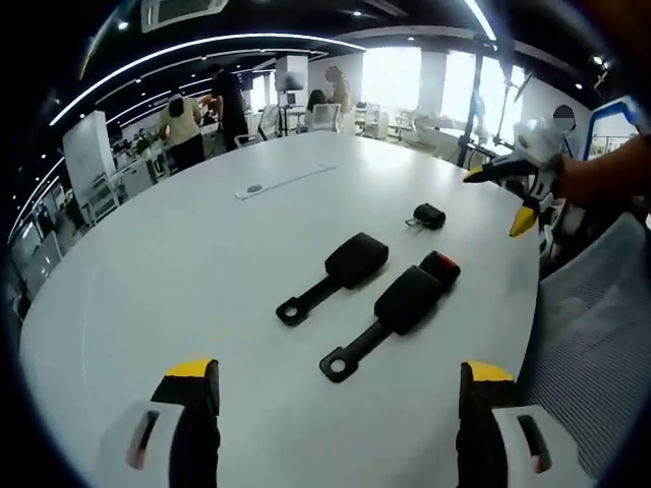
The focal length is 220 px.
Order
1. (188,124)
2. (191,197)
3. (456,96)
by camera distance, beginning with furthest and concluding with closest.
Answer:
1. (456,96)
2. (188,124)
3. (191,197)

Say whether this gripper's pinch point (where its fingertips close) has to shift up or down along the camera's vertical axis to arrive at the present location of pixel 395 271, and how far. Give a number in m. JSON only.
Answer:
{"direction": "up", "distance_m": 0.043}

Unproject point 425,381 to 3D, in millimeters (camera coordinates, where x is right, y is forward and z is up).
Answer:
(84, 168, -116)

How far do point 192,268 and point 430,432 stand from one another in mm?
346

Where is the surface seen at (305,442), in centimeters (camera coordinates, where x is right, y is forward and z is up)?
(-2.5, 12.8, -15.0)

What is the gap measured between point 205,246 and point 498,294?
448mm

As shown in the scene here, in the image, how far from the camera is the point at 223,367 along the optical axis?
0.170 metres

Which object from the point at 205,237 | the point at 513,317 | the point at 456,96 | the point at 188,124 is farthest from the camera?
the point at 456,96

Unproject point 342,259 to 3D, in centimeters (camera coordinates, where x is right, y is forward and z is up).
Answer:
(0.6, 24.9, 0.0)

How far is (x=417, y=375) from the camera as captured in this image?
17.3 centimetres

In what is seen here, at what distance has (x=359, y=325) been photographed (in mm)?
215

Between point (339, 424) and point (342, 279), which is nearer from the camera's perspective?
point (339, 424)

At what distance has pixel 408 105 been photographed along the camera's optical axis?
3.242 metres

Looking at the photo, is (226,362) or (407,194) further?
(407,194)

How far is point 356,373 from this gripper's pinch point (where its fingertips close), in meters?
0.078

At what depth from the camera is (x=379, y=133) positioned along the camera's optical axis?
3.431 m

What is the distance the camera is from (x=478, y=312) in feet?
0.731

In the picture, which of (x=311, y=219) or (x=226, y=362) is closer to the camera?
(x=226, y=362)

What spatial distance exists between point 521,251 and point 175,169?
7.481 feet

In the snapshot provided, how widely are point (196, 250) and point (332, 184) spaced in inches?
12.40

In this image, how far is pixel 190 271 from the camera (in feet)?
0.835

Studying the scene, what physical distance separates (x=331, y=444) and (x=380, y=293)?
17.2 cm

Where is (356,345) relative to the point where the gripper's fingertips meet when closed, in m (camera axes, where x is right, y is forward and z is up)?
(0.015, 0.078, -0.023)

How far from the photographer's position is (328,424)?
14.1cm

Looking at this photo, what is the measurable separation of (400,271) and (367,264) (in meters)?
0.049

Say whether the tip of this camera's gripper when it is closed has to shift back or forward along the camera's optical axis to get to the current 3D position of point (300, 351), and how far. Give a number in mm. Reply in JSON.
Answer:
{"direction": "forward", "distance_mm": 76}

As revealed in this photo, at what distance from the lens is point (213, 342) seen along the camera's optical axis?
0.614ft
